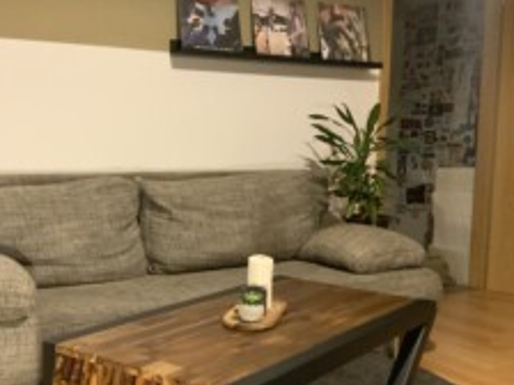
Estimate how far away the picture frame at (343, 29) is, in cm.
344.2
